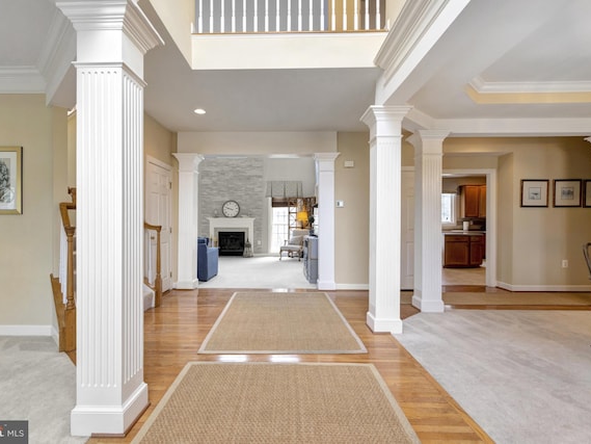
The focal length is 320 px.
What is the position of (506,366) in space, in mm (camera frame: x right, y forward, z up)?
(1619, 2533, -1109)

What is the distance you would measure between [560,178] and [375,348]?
184 inches

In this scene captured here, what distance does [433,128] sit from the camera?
408 cm

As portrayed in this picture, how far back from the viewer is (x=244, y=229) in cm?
1047

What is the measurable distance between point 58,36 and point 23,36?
388mm

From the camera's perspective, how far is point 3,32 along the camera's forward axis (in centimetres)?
233

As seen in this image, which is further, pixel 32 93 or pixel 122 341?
pixel 32 93

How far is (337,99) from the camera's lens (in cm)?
368

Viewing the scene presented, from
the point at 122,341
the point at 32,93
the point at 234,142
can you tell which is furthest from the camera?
the point at 234,142

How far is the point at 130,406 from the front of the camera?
1.72 metres

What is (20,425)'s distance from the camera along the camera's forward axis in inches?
68.8

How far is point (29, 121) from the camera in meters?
3.04

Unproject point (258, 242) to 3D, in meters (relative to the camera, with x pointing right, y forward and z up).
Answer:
(-1.23, 10.62, -0.68)

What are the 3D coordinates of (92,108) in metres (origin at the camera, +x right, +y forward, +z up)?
(-1.03, 1.62, 0.57)

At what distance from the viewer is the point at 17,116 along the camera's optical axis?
9.93 feet

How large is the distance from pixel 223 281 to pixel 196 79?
3708 mm

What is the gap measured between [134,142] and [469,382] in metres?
2.66

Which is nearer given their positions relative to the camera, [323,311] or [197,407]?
[197,407]

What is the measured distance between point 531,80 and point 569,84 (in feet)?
1.47

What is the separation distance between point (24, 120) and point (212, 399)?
310 centimetres

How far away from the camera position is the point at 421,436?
1713mm

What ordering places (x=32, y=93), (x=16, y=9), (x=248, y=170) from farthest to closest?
(x=248, y=170) → (x=32, y=93) → (x=16, y=9)

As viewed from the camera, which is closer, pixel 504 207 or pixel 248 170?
pixel 504 207
